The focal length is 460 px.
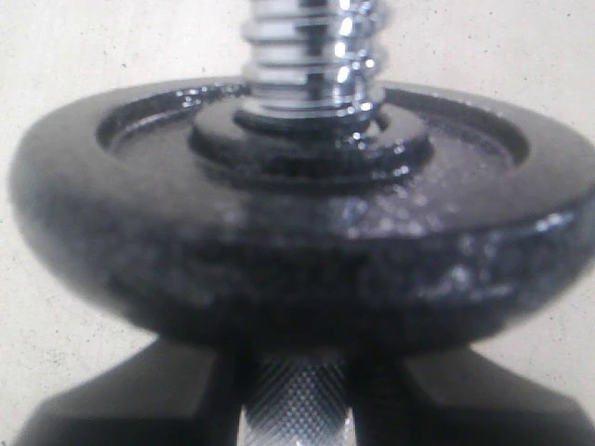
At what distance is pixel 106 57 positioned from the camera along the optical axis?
0.254 metres

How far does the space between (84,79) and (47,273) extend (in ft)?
0.345

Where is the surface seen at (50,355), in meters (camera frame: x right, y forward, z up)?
(-0.120, 0.227, -0.075)

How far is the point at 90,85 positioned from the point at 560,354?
27.2 cm

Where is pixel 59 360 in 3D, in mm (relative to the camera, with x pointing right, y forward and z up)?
(-115, 226, -78)

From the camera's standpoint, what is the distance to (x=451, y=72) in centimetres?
24.0

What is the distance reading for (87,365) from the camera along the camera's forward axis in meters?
0.225

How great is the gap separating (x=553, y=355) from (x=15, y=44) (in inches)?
12.66

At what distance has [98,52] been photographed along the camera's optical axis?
25.4 centimetres

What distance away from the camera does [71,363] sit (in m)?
0.226

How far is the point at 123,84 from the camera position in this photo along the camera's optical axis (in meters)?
0.250

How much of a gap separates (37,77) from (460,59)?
0.228m

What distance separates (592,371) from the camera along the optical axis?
0.212 metres

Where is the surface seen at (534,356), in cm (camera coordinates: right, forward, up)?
(11.1, 21.4, -7.1)

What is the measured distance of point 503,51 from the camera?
0.788ft

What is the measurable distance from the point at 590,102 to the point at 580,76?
0.014 m

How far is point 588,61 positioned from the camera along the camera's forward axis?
236mm

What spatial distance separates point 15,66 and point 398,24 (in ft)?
0.692
